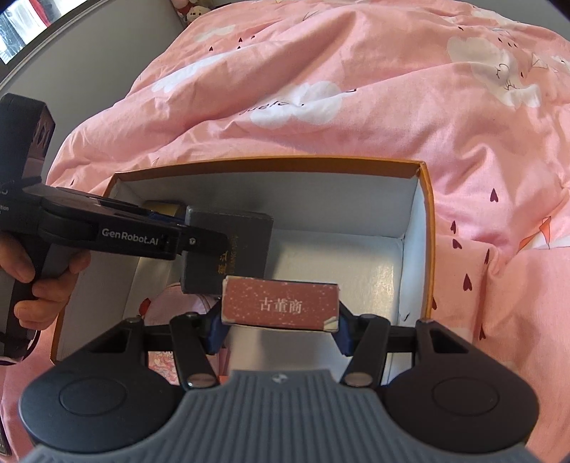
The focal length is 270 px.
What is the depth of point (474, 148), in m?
0.225
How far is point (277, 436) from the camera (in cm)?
4.0
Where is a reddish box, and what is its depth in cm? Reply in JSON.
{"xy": [279, 303], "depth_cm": 10.5}
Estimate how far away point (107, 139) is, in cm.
38.2
